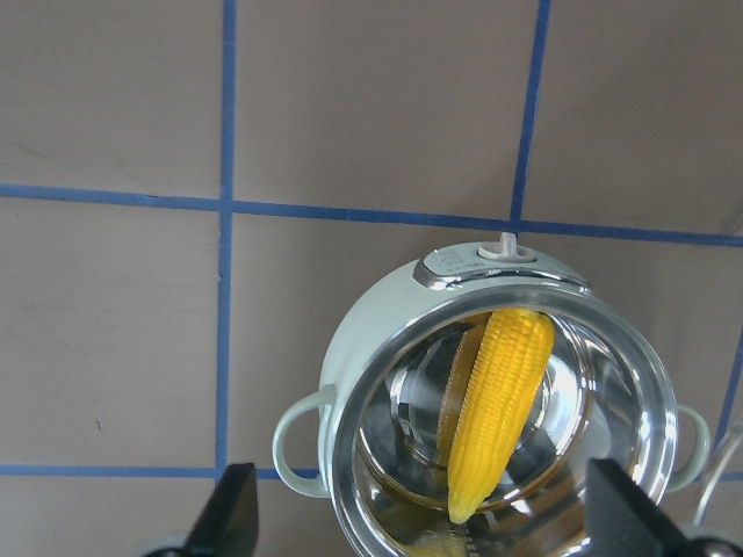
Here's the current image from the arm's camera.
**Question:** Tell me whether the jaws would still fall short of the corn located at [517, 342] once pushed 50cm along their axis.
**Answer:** No

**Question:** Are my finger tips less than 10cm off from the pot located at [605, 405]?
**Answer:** No

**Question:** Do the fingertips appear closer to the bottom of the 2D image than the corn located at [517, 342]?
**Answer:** Yes.

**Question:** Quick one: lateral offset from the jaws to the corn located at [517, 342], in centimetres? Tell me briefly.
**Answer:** About 8.6cm to the right, I think.

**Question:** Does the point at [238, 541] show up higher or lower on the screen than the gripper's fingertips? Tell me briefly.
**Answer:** The point at [238, 541] is lower in the photo.

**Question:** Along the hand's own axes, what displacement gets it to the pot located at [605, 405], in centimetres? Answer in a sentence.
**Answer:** It's 16.2cm to the right, 6.3cm down and 24.0cm forward in the gripper's frame.

